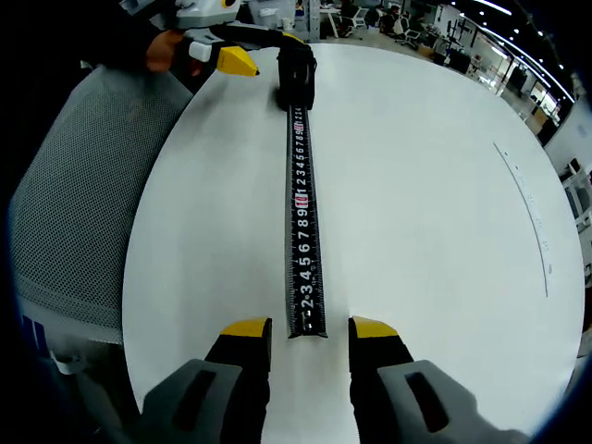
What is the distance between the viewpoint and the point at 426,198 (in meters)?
0.17

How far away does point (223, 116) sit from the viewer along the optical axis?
23.5 centimetres

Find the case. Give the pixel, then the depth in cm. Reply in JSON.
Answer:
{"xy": [296, 75], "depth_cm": 18.4}

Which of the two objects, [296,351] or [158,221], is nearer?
[296,351]

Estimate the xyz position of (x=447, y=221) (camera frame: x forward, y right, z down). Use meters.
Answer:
(0.159, 0.145, -0.006)

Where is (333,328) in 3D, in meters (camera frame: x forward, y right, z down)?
(0.130, 0.022, 0.075)

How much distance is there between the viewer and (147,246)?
160 mm

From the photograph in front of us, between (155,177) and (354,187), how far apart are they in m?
0.24

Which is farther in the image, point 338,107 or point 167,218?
point 338,107

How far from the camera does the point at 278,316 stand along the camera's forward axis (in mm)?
135

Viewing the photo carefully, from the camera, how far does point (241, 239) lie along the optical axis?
0.16 m

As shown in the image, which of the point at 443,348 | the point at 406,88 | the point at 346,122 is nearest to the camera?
the point at 443,348

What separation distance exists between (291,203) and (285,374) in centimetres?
13.4

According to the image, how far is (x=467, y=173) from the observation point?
7.22 inches

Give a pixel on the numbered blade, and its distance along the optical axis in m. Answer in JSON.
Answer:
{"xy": [302, 194], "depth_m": 0.159}

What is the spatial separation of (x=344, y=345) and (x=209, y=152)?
0.24 metres

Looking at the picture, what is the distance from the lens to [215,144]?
20.9cm

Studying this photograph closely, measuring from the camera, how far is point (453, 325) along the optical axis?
0.12 meters

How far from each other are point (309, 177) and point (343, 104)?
0.15m
